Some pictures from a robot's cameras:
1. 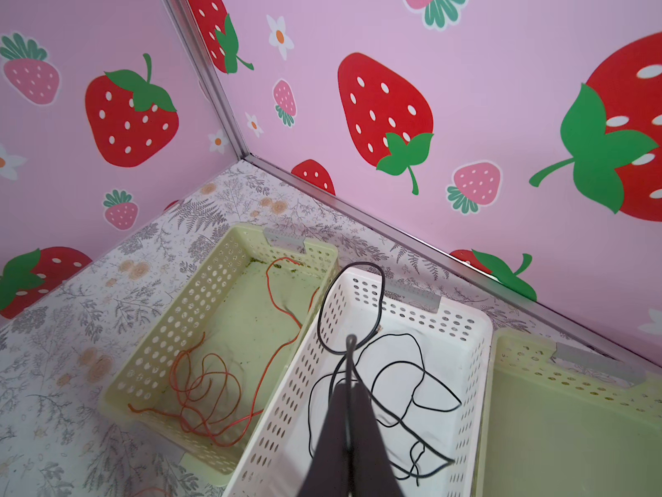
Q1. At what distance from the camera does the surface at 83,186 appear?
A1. Relative to the camera, the surface at 83,186 sits at a depth of 619 millimetres.

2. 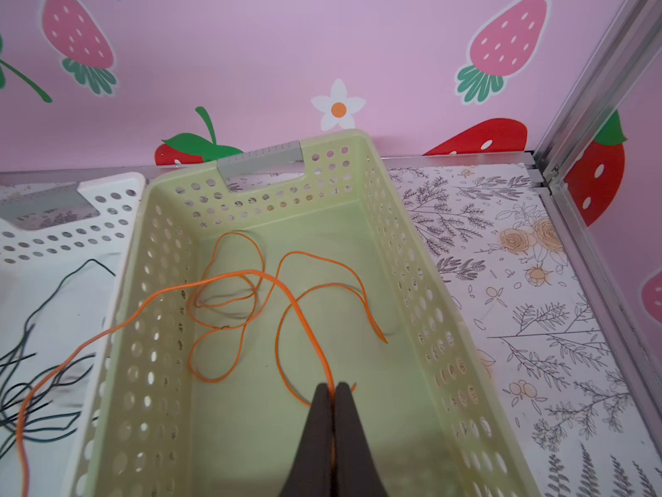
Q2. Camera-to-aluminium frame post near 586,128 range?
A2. The camera is separated from the aluminium frame post near 586,128 by 307 millimetres.

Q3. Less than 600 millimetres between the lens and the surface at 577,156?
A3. Yep

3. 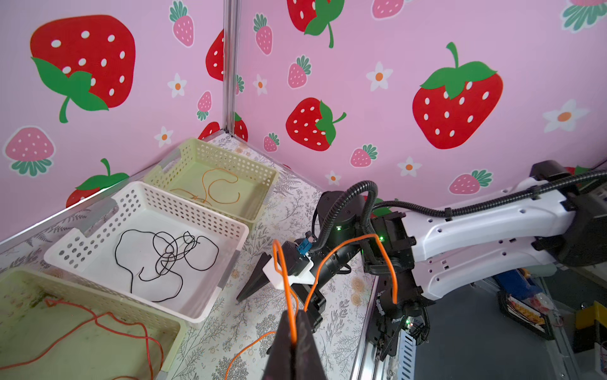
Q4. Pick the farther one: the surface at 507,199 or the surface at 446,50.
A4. Of the surface at 507,199 and the surface at 446,50, the more distant from the viewpoint is the surface at 446,50.

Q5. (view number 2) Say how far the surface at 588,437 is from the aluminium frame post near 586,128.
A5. The surface at 588,437 and the aluminium frame post near 586,128 are 293 millimetres apart.

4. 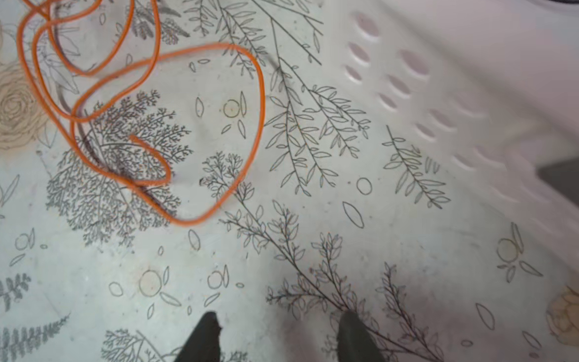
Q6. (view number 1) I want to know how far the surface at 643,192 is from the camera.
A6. The surface at 643,192 appears at a camera distance of 258 millimetres.

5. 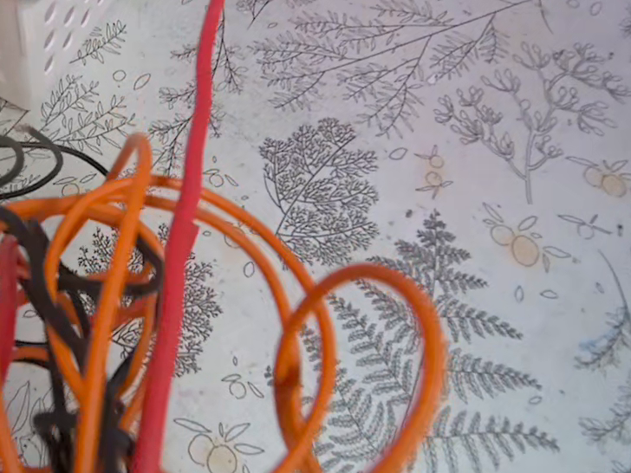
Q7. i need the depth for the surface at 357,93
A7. The distance between the lens and the surface at 357,93 is 301 millimetres.

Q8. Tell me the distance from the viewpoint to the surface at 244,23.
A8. From where the picture was taken, the surface at 244,23 is about 295 millimetres away.

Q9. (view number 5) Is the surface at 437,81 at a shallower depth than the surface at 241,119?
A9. Nope

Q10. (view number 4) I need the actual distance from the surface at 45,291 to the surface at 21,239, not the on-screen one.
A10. The estimated distance from the surface at 21,239 to the surface at 45,291 is 23 millimetres.

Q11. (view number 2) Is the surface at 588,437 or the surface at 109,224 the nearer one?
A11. Of the surface at 588,437 and the surface at 109,224, the lower depth value goes to the surface at 588,437.

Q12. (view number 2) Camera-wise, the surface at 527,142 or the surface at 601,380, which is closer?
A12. Out of the surface at 527,142 and the surface at 601,380, closest to the camera is the surface at 601,380.

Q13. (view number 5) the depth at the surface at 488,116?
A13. The distance from the camera to the surface at 488,116 comes out to 320 millimetres.

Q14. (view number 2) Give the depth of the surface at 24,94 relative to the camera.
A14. The distance from the camera to the surface at 24,94 comes out to 344 millimetres.

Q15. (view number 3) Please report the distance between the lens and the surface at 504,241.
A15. The surface at 504,241 appears at a camera distance of 337 millimetres.

